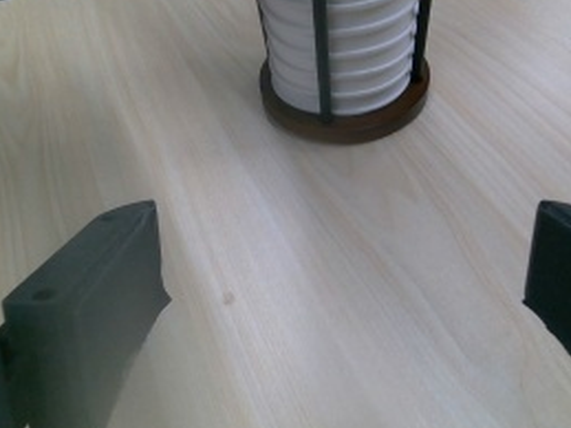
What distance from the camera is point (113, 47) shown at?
36.9 cm

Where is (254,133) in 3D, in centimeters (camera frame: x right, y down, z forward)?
(-1.9, -5.0, 29.5)

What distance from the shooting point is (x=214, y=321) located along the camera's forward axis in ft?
0.743

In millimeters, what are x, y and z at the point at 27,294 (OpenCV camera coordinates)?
(-35, 11, 67)

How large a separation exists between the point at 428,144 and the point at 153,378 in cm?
18.9

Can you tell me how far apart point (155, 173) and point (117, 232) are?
210mm

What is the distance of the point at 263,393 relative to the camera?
0.672 ft

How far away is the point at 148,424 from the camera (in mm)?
203

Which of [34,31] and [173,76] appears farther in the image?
[34,31]

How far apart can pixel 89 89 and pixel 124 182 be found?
10.1cm

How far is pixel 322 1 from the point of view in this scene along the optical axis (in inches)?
8.36

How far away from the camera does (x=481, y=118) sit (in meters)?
0.280

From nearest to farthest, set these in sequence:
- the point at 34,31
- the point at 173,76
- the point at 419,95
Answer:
the point at 419,95 < the point at 173,76 < the point at 34,31

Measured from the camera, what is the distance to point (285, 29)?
24.4 centimetres

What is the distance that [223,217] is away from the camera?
26.1 cm

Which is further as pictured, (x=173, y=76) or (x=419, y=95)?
(x=173, y=76)

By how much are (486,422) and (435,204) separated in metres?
0.106

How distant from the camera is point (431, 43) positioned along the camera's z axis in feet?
1.070

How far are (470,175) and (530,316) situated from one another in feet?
0.269

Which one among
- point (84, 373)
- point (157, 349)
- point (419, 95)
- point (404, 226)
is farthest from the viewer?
point (419, 95)

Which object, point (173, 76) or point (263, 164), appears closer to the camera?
point (263, 164)

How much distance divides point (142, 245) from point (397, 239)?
172mm

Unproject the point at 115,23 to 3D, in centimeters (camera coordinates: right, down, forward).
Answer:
(-13.9, -15.6, 39.0)
